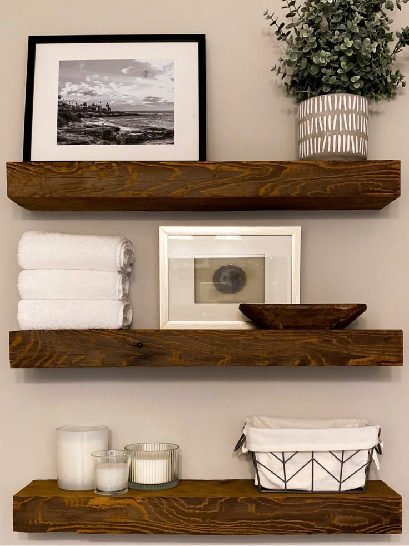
> Please tell me the depth of the spot at column 357, row 154 as seen from the camera.
7 feet
> Please tell me the depth of the wire basket at pixel column 309, row 462 as seen from the camera.
7 feet
> Please tell me the depth of the dark wood bowl at pixel column 302, row 316 as seen from the camera.
7 feet
> Please tell me the depth of the framed black and white photograph at pixel column 115, row 98 as seen from the camera.
7 feet
> Please tell me the depth of the black wire basket at pixel column 312, row 468 as seen from the camera.
7 feet
